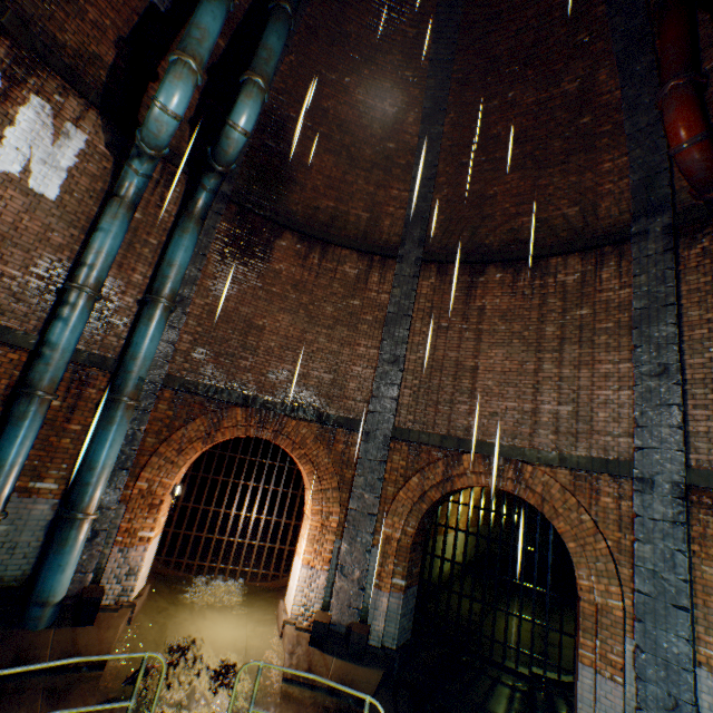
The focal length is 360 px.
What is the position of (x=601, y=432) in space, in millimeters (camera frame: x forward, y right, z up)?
(6965, 4777, -1491)

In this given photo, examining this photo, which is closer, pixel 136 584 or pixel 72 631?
pixel 72 631

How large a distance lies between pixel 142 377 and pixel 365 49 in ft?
34.3

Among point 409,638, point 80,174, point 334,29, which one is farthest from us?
point 334,29

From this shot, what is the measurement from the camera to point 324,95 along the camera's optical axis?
33.3 ft

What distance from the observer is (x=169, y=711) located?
17.9 feet

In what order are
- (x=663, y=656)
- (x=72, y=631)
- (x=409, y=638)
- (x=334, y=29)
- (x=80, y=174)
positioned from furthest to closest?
(x=334, y=29)
(x=409, y=638)
(x=80, y=174)
(x=72, y=631)
(x=663, y=656)

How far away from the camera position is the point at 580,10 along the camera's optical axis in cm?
838

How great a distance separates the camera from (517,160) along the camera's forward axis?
972 cm

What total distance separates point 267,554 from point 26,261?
1166 cm

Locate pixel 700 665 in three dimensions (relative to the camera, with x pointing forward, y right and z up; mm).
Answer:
(5117, 4933, -4438)

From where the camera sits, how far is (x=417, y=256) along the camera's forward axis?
10023 millimetres

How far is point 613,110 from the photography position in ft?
27.4

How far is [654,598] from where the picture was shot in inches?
219

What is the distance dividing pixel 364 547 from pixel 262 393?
4.29 metres

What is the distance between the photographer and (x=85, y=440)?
7.02m

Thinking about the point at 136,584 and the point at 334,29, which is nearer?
the point at 136,584

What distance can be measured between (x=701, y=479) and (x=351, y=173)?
10518mm

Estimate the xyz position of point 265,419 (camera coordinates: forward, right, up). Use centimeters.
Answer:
(865, -220, -153)

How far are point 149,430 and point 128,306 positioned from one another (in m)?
2.70

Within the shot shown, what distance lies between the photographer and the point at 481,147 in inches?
397

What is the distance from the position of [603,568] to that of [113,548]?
29.9ft

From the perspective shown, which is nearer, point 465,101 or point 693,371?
point 693,371
